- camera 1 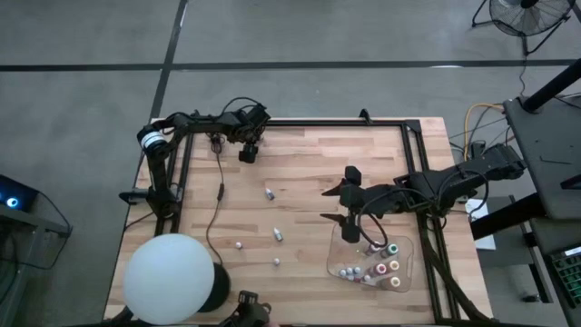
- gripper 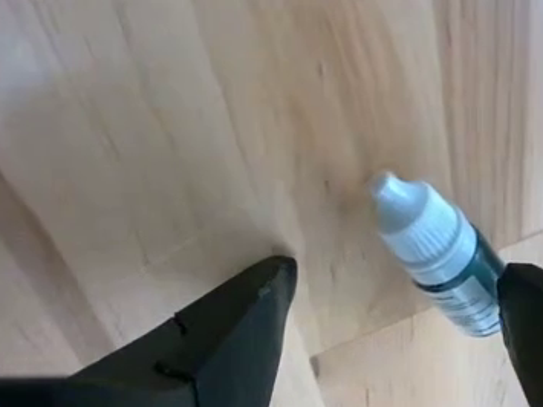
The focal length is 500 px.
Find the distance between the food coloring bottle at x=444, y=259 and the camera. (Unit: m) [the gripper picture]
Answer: 0.090
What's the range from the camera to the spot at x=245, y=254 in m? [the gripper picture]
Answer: 0.100
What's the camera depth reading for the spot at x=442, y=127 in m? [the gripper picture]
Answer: 0.095
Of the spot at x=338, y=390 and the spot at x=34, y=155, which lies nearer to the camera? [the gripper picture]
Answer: spot at x=34, y=155
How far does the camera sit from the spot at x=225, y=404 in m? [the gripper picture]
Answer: 0.068
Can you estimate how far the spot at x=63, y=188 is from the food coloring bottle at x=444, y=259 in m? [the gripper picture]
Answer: 0.068
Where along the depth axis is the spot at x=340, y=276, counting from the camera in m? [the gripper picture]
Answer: 0.105
